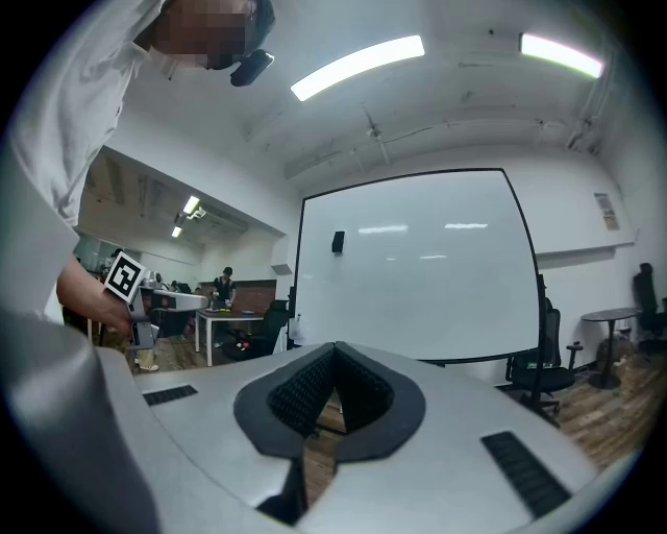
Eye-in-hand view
**Question:** Distance of the surface at (385, 347) from camera < 1 meter?
1: Yes
2: No
**Answer:** 1

**Question:** Is the surface at (341, 165) nearer the camera than the surface at (243, 195), or is it the reverse?
1: the surface at (243, 195)
2: the surface at (341, 165)
**Answer:** 1

**Question:** Which is the far one, the surface at (245, 316) or the surface at (300, 200)?
1: the surface at (300, 200)
2: the surface at (245, 316)
**Answer:** 1

